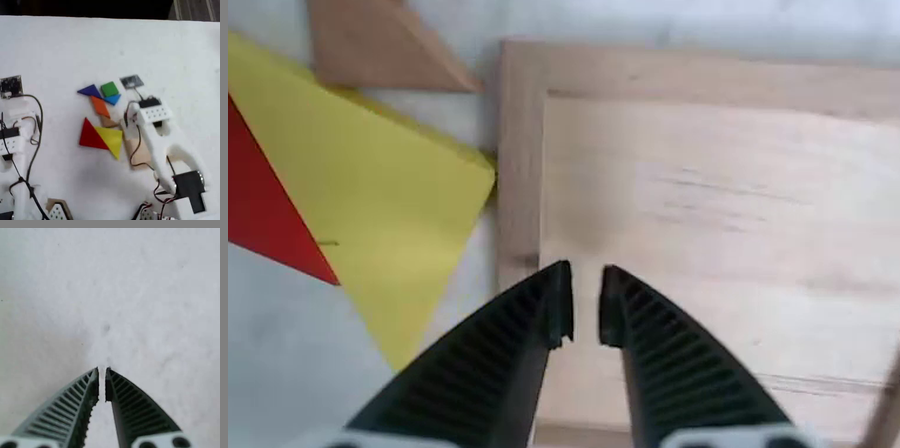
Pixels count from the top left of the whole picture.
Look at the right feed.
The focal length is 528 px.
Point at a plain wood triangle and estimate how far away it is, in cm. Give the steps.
Position in the image: (361, 35)
Edge pixels: (321, 77), (402, 0)
Apparent span = √((402 - 321)² + (77 - 0)²) = 112 px
Real span ≈ 2.8 cm
Depth = focal length · real span / apparent span = 528 · 2.8 / 112 = 13.2 cm
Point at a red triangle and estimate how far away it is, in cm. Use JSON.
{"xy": [255, 202], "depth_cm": 14.0}
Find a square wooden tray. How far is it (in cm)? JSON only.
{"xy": [519, 148], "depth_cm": 13.2}
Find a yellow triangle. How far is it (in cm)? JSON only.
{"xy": [377, 212], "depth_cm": 14.1}
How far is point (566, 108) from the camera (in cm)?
13.1
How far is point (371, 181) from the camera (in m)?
0.137
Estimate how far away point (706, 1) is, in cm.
12.3
